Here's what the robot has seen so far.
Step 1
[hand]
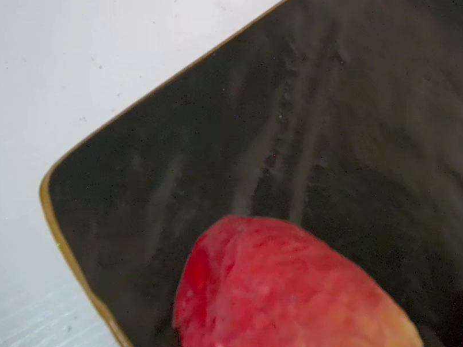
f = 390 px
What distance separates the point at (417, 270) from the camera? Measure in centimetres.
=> Estimated at 12.4 cm.
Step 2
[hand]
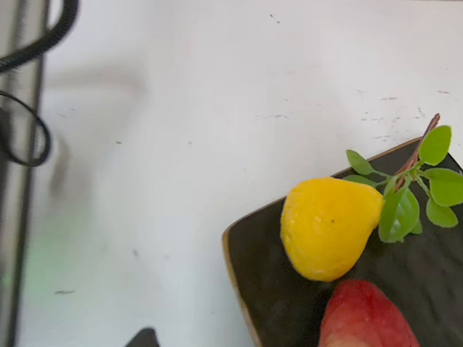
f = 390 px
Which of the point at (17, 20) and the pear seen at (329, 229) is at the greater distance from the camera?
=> The point at (17, 20) lies farther out.
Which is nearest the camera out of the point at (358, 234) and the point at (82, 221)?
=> Looks like the point at (358, 234).
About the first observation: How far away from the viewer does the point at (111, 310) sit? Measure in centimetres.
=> Estimated at 12.1 cm.
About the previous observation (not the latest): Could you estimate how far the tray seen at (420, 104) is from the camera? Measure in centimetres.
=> Roughly 14.6 cm from the viewpoint.
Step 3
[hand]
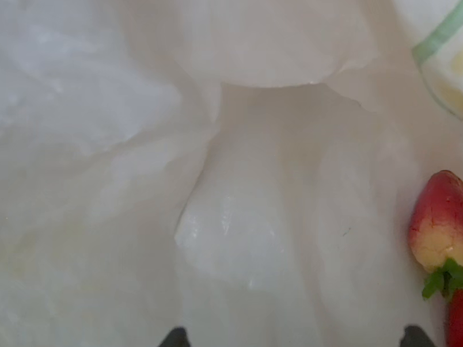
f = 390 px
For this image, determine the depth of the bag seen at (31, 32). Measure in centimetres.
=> Somewhere near 21.0 cm.
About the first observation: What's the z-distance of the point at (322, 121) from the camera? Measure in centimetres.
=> I'd say 14.5 cm.
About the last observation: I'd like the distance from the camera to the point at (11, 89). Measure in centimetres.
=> 20.2 cm.
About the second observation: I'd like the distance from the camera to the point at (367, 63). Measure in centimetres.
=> The depth is 37.3 cm.
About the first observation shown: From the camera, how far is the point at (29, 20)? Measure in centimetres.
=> That's 19.0 cm.
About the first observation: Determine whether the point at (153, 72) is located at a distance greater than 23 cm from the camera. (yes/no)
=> no
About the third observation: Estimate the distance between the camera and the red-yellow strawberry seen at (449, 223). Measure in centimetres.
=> The depth is 24.3 cm.
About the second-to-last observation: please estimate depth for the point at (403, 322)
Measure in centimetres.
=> Approximately 20.6 cm.
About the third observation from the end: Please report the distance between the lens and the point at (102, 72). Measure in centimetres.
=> The depth is 17.6 cm.
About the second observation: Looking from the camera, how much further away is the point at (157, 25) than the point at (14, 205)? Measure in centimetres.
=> Just about 9.7 cm.
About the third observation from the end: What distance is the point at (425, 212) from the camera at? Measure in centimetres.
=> Approximately 13.1 cm.
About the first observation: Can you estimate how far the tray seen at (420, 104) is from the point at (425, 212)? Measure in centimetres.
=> roughly 4.3 cm
